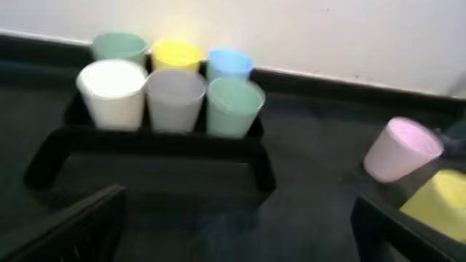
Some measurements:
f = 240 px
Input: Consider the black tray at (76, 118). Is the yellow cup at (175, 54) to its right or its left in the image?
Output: right
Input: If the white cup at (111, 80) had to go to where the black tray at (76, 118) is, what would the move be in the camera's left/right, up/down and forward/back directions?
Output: 5.8 cm to the left; 4.4 cm down; 2.7 cm forward
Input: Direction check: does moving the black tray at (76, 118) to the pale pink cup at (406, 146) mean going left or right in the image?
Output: right
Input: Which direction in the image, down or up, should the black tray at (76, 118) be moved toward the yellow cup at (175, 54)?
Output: up
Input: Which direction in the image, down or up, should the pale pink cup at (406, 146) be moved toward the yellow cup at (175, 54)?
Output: up
